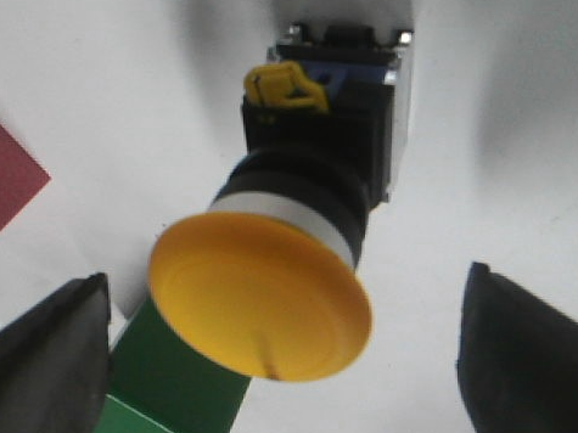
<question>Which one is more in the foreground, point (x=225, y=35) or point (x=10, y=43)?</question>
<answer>point (x=225, y=35)</answer>
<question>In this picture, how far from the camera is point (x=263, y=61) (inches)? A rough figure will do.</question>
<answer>6</answer>
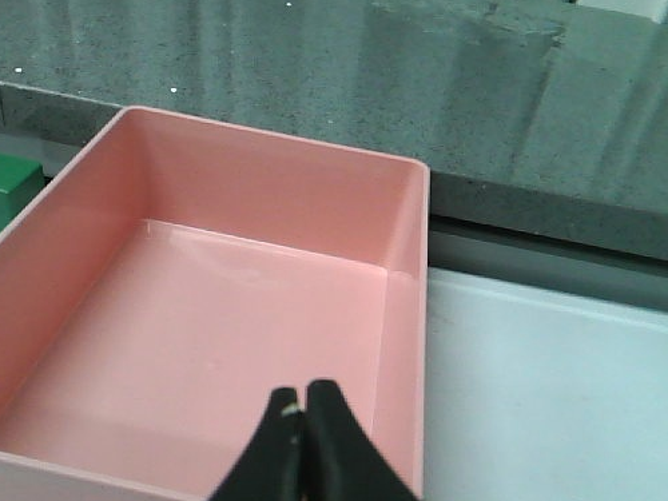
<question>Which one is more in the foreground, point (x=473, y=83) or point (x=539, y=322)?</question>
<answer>point (x=539, y=322)</answer>
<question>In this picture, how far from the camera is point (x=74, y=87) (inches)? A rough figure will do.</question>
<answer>21</answer>
